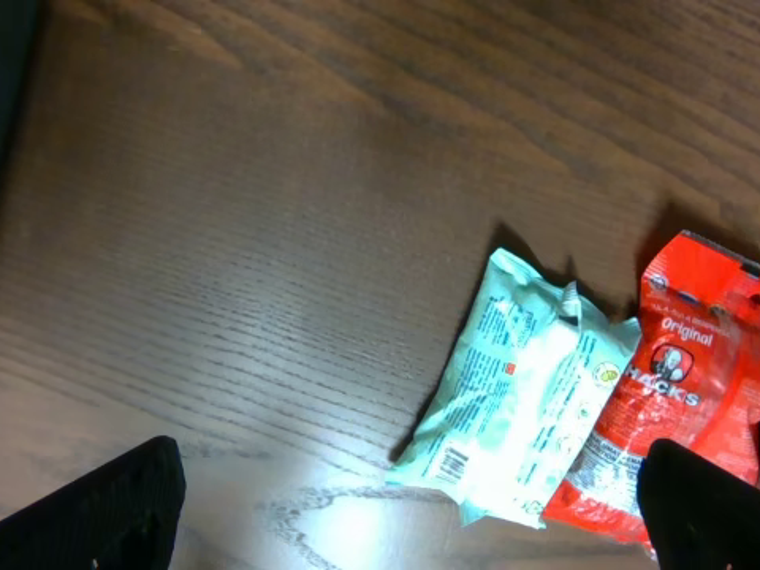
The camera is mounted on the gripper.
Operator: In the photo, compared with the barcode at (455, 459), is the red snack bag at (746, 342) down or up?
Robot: Up
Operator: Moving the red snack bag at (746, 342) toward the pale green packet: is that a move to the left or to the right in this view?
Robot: Left
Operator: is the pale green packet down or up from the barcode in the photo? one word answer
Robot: Up
